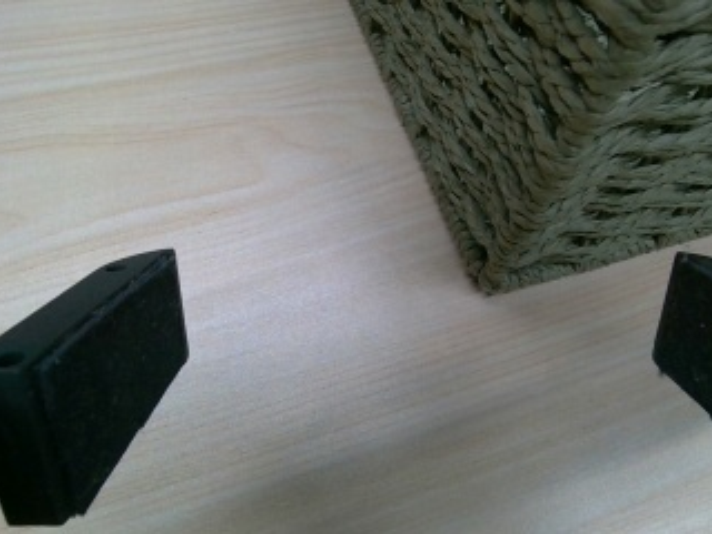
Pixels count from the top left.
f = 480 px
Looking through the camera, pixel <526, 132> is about 10.4 centimetres away.
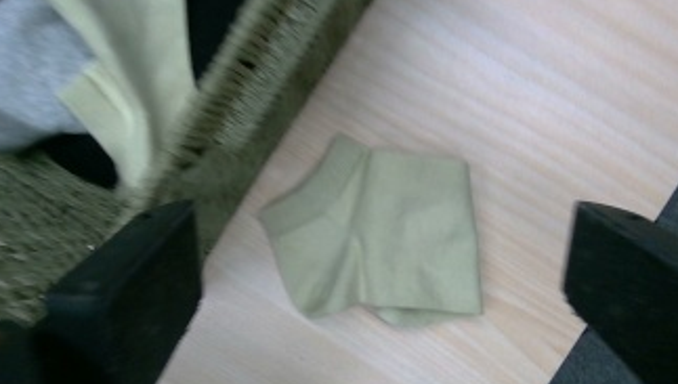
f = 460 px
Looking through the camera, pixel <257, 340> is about 25.8 centimetres away.
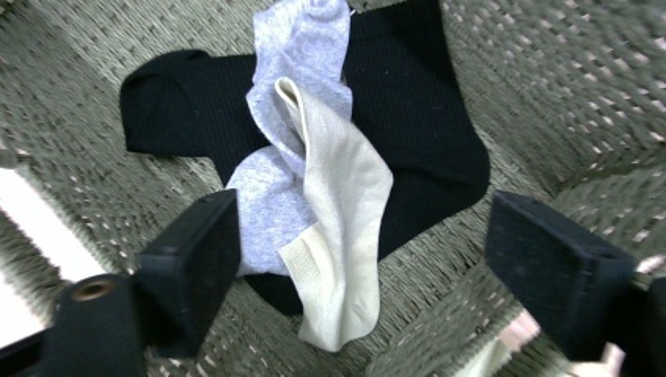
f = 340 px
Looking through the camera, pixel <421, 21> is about 23.0 centimetres away.
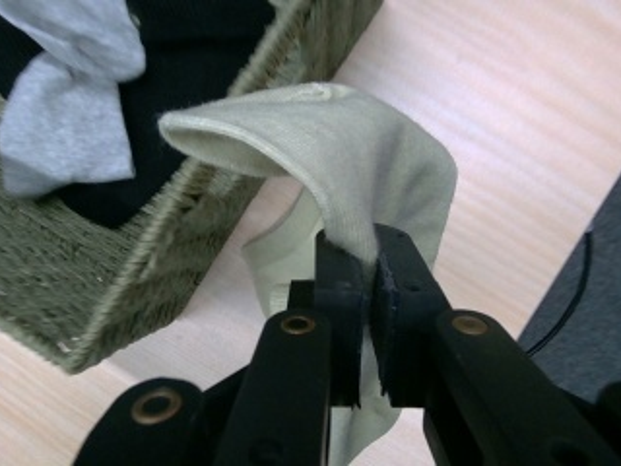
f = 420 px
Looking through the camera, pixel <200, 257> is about 24.5 centimetres away.
